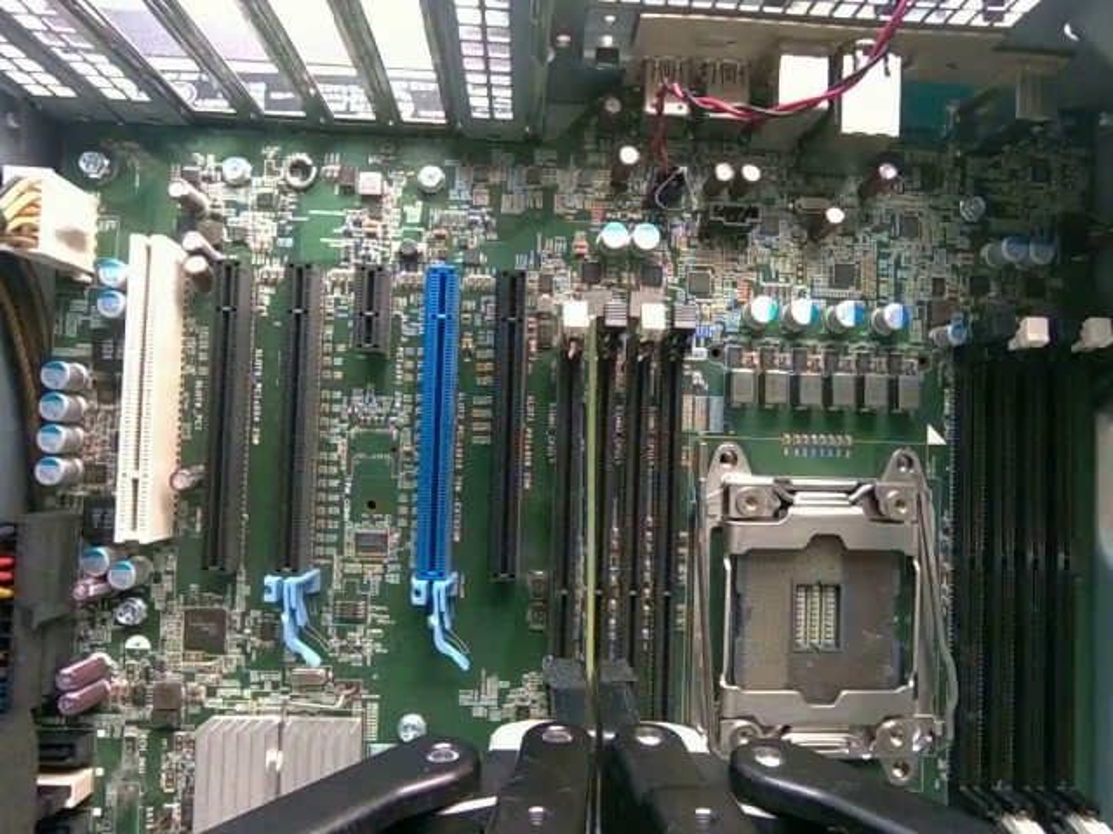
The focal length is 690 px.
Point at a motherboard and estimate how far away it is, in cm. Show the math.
Position in the image: (446, 417)
Endpoints: (51, 481), (1023, 474)
Apparent size = √((1023 - 51)² + (481 - 474)²) = 972 px
Physical size ≈ 29.2 cm
Distance = focal length × physical size / apparent size = 690 × 29.2 / 972 = 20.7 cm
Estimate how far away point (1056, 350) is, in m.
0.204
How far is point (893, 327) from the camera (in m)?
0.207
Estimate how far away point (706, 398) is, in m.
0.211
